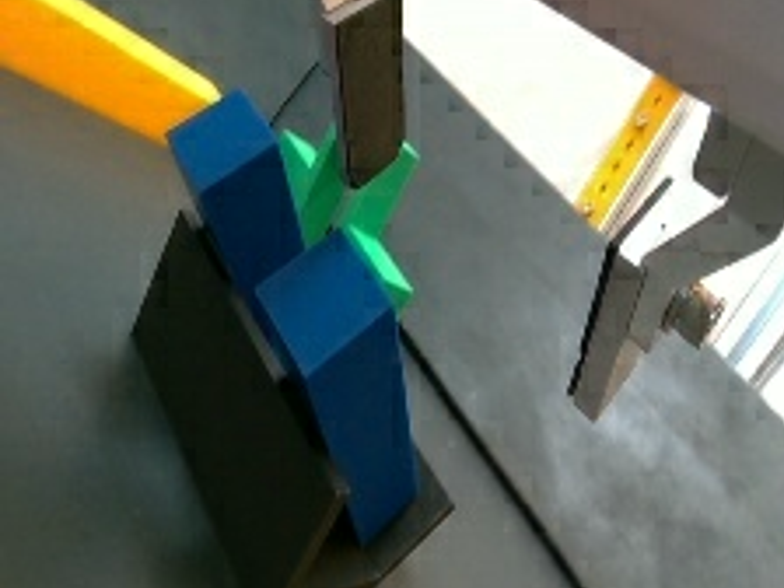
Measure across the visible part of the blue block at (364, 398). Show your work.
Real size ≈ 10.1 cm
Opposite edges: (301, 256), (411, 502)
Apparent size = sqrt((411 - 301)^2 + (502 - 256)^2) = 269 px
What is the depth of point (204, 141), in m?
0.188
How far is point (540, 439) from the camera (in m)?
0.400
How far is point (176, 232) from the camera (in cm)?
21.9
